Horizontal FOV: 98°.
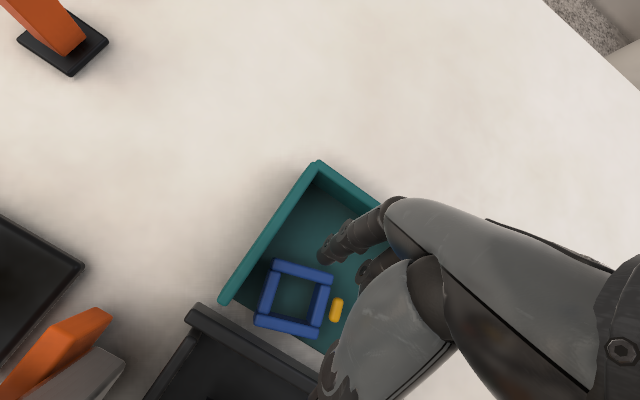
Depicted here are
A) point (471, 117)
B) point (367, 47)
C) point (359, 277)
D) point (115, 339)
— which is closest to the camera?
point (359, 277)

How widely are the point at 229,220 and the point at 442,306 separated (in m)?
0.228

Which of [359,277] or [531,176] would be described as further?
[531,176]

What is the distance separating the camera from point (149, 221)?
0.251 m

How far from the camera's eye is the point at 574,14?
5.376 feet

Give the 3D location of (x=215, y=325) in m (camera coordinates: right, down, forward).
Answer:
(-0.082, 0.098, 0.219)

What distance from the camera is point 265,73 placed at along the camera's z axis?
299 millimetres

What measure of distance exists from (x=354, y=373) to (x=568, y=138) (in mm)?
487

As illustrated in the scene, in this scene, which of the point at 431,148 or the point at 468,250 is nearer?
the point at 468,250

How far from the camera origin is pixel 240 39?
0.975 ft

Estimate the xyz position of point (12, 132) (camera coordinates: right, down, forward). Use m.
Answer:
(-0.259, -0.057, 0.235)

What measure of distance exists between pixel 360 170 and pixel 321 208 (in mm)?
64

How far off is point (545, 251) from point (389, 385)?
57 mm

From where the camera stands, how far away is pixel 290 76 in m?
0.306

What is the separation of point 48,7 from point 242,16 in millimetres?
161

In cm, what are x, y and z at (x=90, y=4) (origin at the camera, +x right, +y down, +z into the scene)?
(-21.8, -18.5, 26.5)

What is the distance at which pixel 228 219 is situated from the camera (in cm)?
26.8

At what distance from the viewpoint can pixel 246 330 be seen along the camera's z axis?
247 mm

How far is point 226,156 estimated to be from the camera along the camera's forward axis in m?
0.276

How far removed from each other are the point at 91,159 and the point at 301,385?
0.265m

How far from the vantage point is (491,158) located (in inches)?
14.16

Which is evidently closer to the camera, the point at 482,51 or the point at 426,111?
the point at 426,111

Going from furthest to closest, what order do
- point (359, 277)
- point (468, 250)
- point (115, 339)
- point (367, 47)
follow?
1. point (367, 47)
2. point (115, 339)
3. point (359, 277)
4. point (468, 250)
